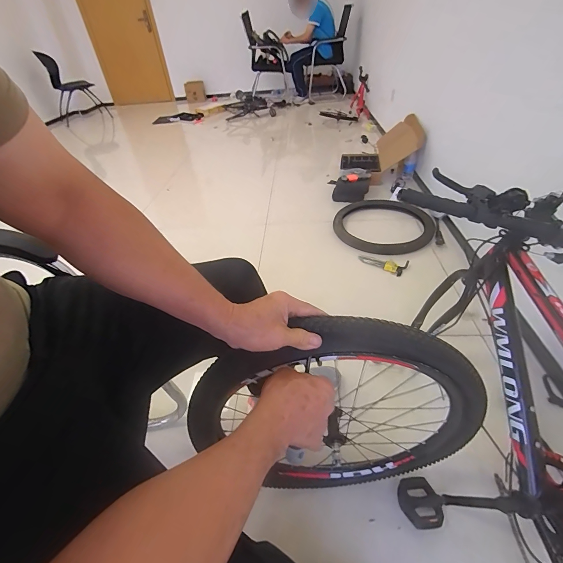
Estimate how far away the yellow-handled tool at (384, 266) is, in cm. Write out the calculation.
Edges: (358, 258), (408, 264)
Physical span parallel to the image plane ≈ 22.1 cm
Apparent span = √((408 - 358)² + (264 - 258)²) = 50 px
Focal length ≈ 310 px
Distance = focal length · physical span / apparent span = 310 · 22.1 / 50 = 137.0 cm
